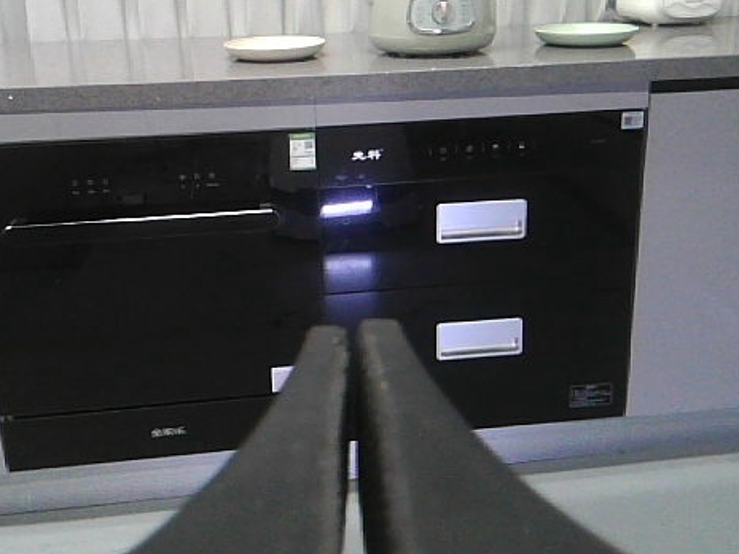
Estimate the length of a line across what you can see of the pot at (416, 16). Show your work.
Actual size ≈ 22.8 cm
Opposite edges: (371, 18), (495, 14)
Size in the image = √((495 - 371)² + (18 - 14)²) = 124 px
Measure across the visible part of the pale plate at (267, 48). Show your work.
Actual size ≈ 17.7 cm
Opposite edges: (225, 48), (320, 48)
Size in the image = 320 - 225 = 95 px
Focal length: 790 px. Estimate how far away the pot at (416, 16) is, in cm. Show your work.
Depth = focal length · actual size / size in the image = 790 · 22.8 / 124 = 145.3 cm
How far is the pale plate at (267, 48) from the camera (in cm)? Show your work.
Depth = focal length · actual size / size in the image = 790 · 17.7 / 95 = 147.2 cm
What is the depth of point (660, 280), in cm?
150.0
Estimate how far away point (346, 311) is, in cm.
145.2
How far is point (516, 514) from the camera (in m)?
0.07
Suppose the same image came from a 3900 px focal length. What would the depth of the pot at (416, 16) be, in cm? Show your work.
Depth = focal length · actual size / size in the image = 3900 · 22.8 / 124 = 717.1 cm
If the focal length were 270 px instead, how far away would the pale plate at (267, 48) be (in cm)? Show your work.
Depth = focal length · actual size / size in the image = 270 · 17.7 / 95 = 50.3 cm
